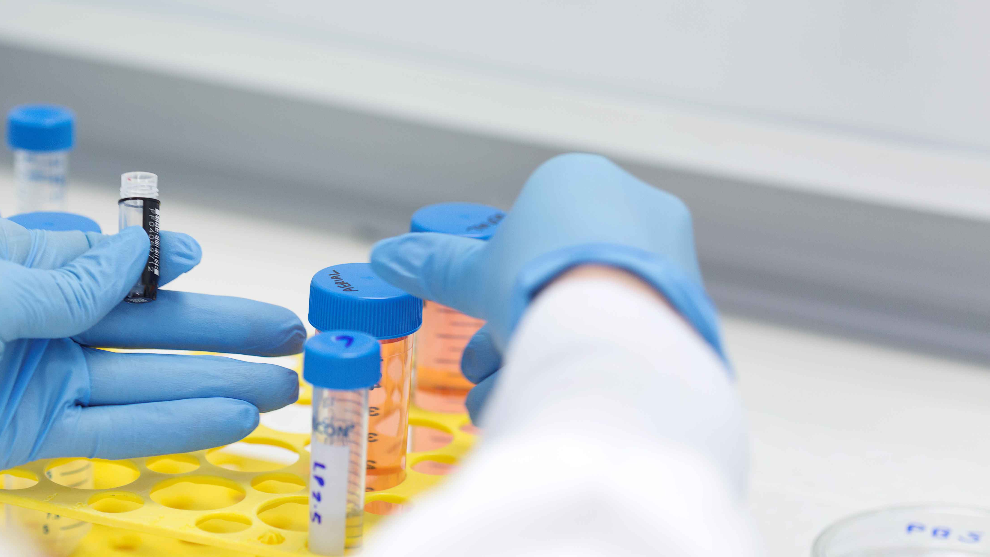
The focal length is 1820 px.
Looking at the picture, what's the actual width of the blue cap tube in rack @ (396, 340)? About 2.9 centimeters.
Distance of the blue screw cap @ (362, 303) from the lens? I'd say 56.0 centimeters.
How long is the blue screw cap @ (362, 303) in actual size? About 3.5 centimeters, I think.
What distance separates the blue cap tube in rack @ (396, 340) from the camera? 57.6 centimeters or so.
